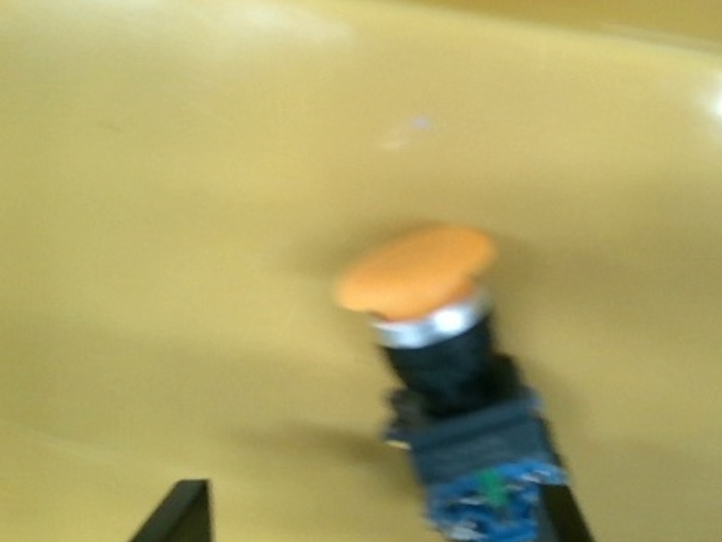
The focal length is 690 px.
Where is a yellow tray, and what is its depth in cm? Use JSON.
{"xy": [167, 68], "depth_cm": 17.7}
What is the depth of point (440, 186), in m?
0.183
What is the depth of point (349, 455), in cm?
20.2
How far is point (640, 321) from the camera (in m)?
0.191
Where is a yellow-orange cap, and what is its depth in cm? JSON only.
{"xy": [422, 272], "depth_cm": 16.1}
